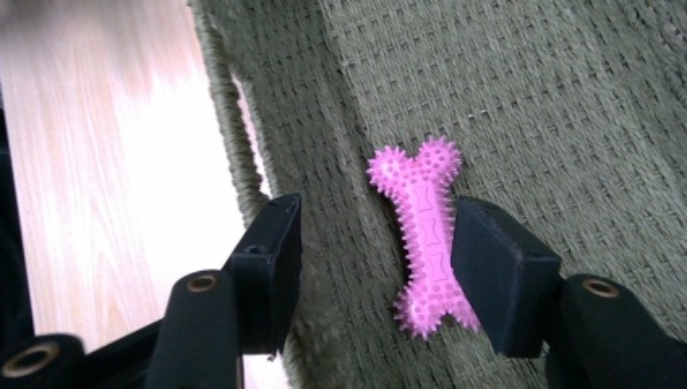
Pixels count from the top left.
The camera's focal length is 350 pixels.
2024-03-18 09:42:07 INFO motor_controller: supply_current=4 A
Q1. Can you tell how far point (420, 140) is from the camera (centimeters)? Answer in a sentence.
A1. The camera is separated from point (420, 140) by 24.5 centimetres.

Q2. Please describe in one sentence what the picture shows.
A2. The picture shows a pink, spiky, bone-shaped object lying on a dark green woven fabric between the two black fingers of a gripper, with a pale wood-grained surface to the left.

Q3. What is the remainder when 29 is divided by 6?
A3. The remainder is 5.

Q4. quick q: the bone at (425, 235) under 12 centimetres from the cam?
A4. No

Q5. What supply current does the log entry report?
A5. The log entry reports a supply current of 4 A.

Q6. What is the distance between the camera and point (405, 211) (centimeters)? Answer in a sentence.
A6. Looking through the camera, point (405, 211) is about 21.1 centimetres away.

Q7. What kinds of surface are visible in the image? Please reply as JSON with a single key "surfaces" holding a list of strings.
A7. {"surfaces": ["dark green woven fabric", "pale wood-grained surface"]}

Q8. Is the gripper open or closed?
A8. The gripper is open.

